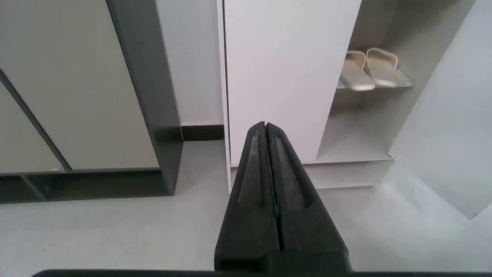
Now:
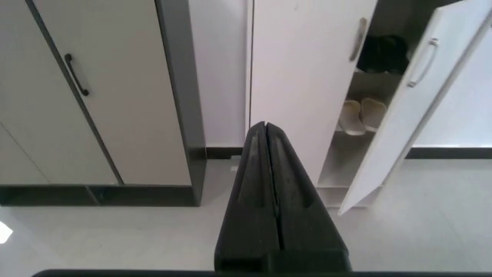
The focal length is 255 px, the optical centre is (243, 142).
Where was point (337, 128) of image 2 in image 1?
[339, 87]
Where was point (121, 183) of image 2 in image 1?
[68, 169]
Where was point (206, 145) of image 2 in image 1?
[181, 124]
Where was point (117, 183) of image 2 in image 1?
[62, 169]
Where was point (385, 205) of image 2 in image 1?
[397, 183]
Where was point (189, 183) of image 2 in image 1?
[156, 165]
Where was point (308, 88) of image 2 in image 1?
[302, 11]
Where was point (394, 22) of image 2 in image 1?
out of view
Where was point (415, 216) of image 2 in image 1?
[433, 194]
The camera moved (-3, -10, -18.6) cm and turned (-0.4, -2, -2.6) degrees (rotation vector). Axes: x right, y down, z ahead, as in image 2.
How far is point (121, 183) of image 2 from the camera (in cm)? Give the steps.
Match in image 1: (68, 169)
Lens distortion: small
Corrected for the turn = (68, 169) rotated by (0.4, 2, 2.6) degrees = (80, 159)
Shift in x = 80 - 121 = -41 px
Pixels from centre = 80 - 243 = -163 px
Depth = (focal length * move right - pixels from centre * move ahead) / shift = (255 * (-3) - (-163) * (-18.6)) / (-41) = (-765 - 3031.8) / (-41) = -3796.8 / (-41) = 92.6 cm
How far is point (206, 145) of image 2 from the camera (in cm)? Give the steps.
Match in image 1: (181, 124)
Lens distortion: small
Corrected for the turn = (181, 124) rotated by (0.4, 2, 2.6) degrees = (191, 120)
Shift in y = 120 - 145 = -25 px
Pixels from centre = 120 - 142 = -22 px
Depth = (focal length * move down - pixels from centre * move ahead) / shift = (255 * (-10) - (-22) * (-18.6)) / (-25) = (-2550 - 409.2) / (-25) = -2959.2 / (-25) = 118.4 cm
